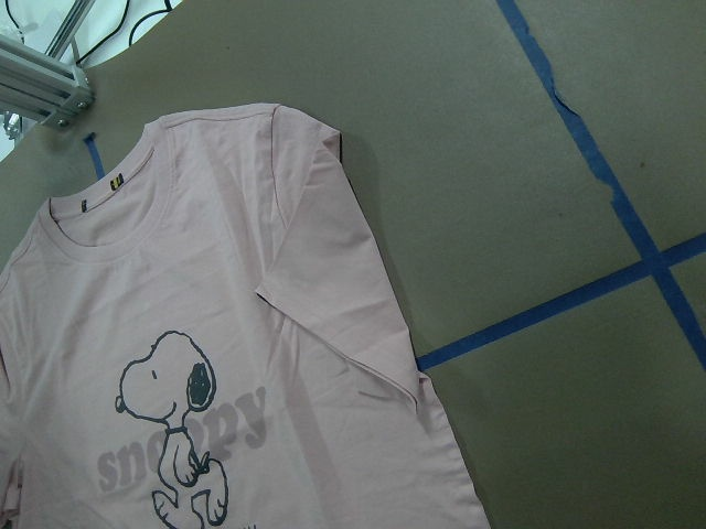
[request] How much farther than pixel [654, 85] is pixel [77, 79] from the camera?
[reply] Approx. 7.6 in
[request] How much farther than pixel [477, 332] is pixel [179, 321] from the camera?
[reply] Approx. 4.4 in
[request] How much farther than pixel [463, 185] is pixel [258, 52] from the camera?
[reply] Approx. 3.5 in
